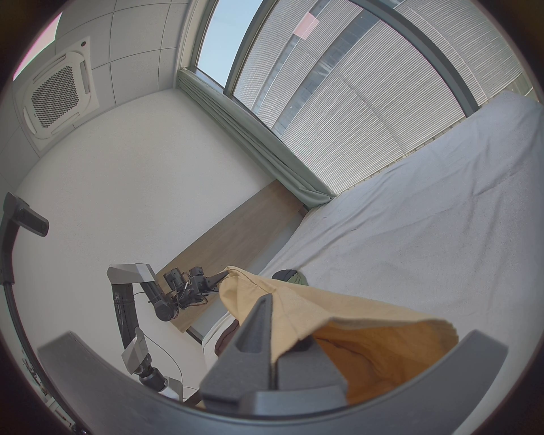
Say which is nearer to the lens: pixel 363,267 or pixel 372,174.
pixel 363,267

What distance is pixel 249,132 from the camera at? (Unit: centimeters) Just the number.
129.2

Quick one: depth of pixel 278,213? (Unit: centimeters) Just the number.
134.5

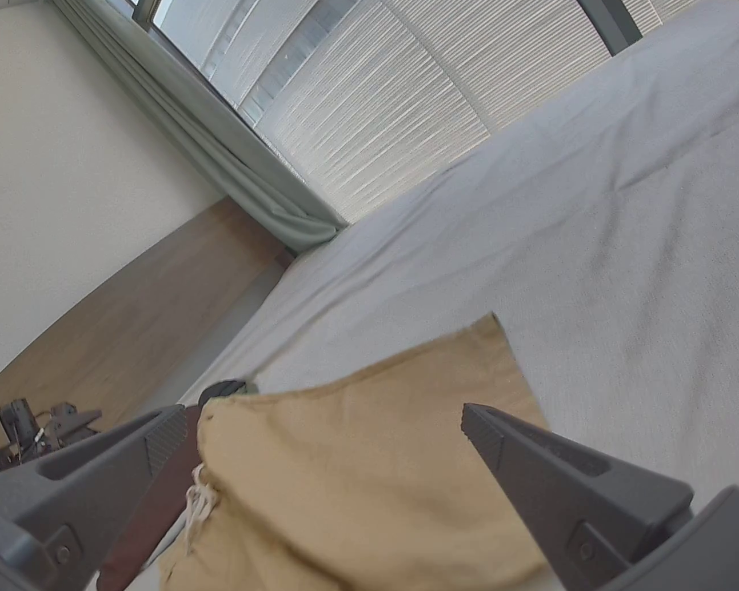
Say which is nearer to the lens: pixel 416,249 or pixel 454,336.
pixel 454,336

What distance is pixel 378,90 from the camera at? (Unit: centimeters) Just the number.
96.1

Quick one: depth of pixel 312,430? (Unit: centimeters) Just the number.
35.4

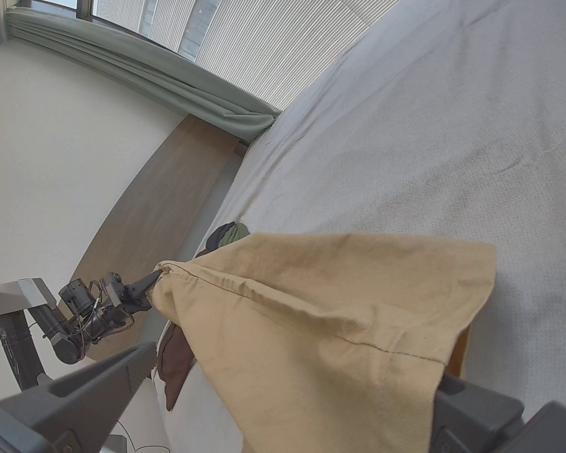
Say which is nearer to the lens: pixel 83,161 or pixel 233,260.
pixel 233,260

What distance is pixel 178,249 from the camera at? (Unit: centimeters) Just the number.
96.7

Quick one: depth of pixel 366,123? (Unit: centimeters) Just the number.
34.1

